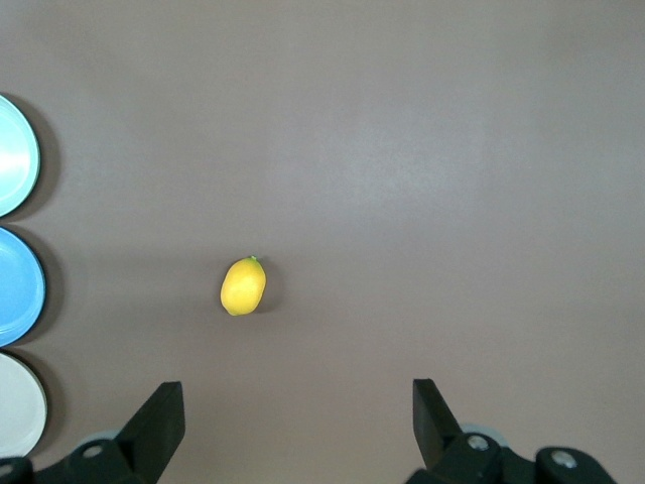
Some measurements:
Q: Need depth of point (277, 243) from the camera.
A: around 61.4 cm
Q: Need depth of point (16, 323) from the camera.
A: around 60.3 cm
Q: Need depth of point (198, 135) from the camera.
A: around 59.6 cm
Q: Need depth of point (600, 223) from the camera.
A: around 61.6 cm
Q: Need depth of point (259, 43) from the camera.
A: around 58.3 cm
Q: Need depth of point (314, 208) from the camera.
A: around 60.9 cm
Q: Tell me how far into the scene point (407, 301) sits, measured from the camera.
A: around 62.6 cm
